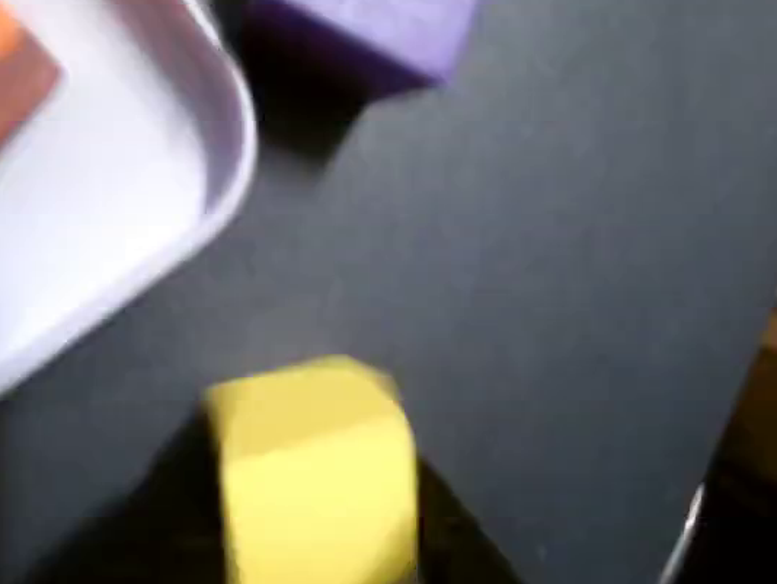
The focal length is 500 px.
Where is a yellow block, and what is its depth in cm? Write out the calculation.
Position in the image: (313, 436)
Edges: (223, 498), (415, 476)
Size in the image = sqrt((415 - 223)**2 + (498 - 476)**2) = 193 px
Real size ~ 2.7 cm
Distance from the camera = focal length * real size / size in the image = 500 * 2.7 / 193 = 7.0 cm
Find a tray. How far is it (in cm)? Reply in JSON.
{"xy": [128, 169], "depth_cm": 7.3}
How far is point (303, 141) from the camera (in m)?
0.081
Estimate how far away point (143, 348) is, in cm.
8.0
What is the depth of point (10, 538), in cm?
8.0
